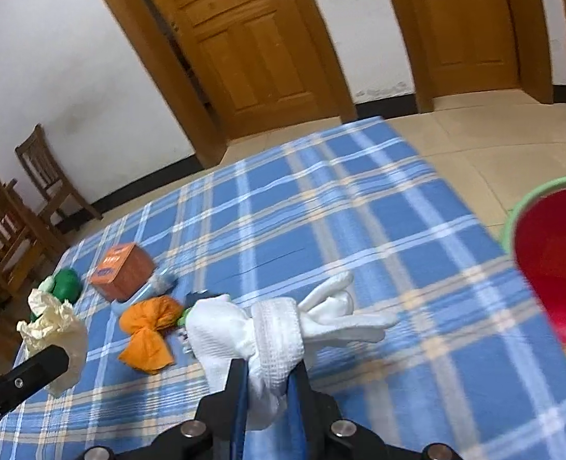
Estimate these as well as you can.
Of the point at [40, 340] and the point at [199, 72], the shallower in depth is the point at [40, 340].
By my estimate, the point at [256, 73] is 1.8 metres from the camera.
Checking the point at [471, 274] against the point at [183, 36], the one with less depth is the point at [471, 274].
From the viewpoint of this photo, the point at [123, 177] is 2.1 metres away.
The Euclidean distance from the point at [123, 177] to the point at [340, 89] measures 1.5 metres.
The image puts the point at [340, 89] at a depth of 1.6 metres.
